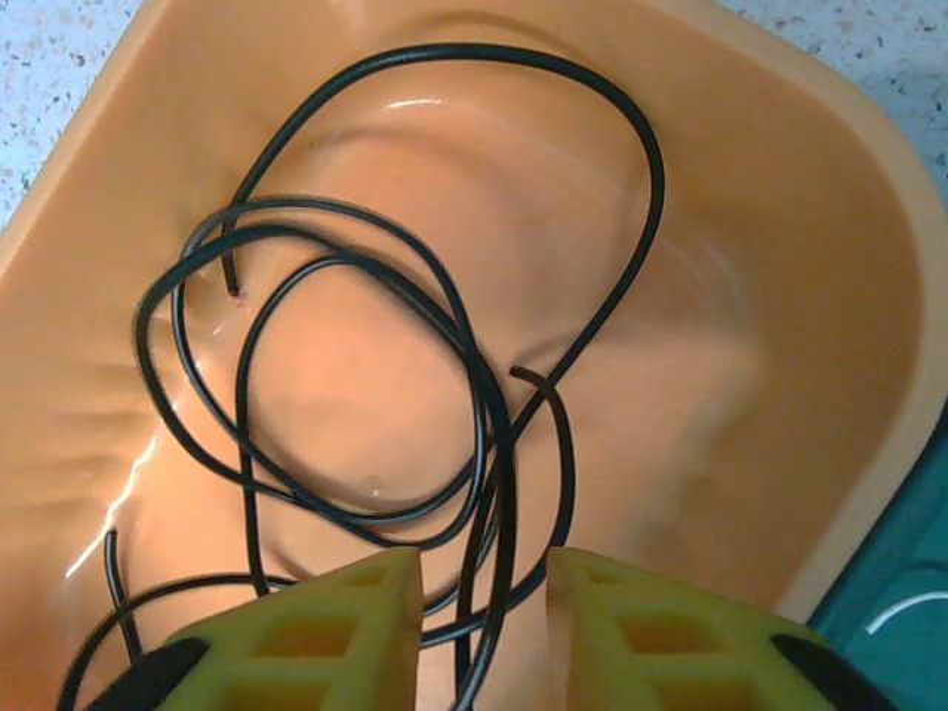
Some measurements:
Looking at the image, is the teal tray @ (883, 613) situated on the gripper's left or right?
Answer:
Should be right.
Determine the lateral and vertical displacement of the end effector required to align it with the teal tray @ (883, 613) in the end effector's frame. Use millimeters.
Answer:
The gripper should go 99 millimeters right and 47 millimeters down.
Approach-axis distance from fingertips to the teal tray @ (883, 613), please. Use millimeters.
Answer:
The teal tray @ (883, 613): 32 millimeters.
